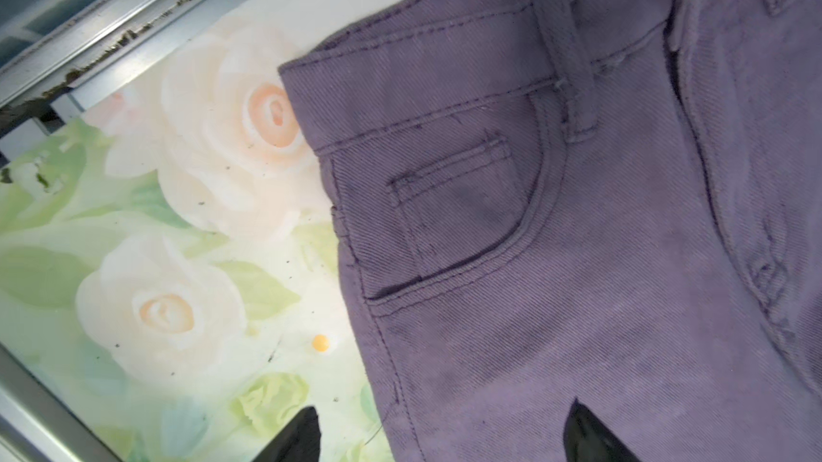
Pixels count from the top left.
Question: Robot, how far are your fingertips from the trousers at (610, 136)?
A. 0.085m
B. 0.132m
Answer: B.

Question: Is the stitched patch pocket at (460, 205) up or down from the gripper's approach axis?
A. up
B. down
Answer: A.

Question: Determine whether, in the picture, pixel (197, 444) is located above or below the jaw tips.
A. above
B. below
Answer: B.

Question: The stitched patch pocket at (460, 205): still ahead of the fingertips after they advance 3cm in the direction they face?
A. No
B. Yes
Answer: B.

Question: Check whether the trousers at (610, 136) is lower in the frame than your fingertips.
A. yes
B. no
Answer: B.

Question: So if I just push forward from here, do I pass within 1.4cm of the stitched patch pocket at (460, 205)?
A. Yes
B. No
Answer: B.

